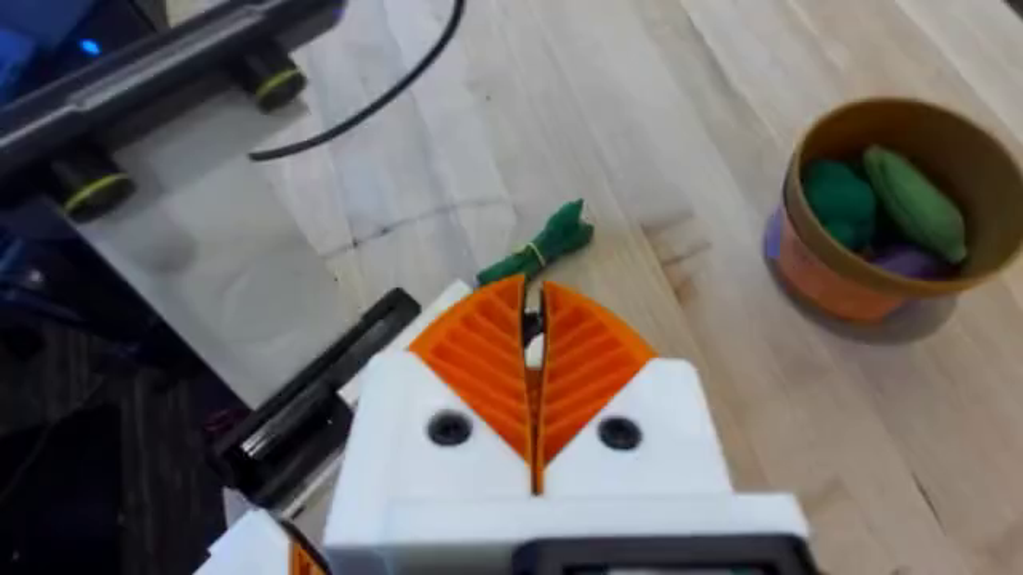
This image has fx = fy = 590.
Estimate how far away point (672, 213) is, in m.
0.482
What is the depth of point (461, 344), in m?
0.143
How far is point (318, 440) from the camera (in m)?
0.247
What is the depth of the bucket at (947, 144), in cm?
39.7
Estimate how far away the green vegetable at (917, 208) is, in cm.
38.2
